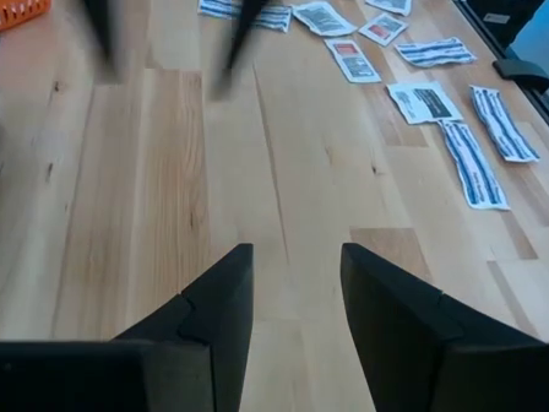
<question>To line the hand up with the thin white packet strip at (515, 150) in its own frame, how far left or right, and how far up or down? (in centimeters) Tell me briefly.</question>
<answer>Go 20.2 cm to the right and 2.3 cm down.</answer>
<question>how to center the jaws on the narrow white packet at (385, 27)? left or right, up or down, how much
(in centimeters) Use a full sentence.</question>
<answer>The move is 11.8 cm to the right and 7.9 cm up.</answer>
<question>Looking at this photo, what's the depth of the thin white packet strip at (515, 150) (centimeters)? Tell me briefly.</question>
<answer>That's 33.4 cm.</answer>
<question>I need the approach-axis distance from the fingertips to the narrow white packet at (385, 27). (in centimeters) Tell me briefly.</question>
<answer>36.0 cm along the approach axis.</answer>
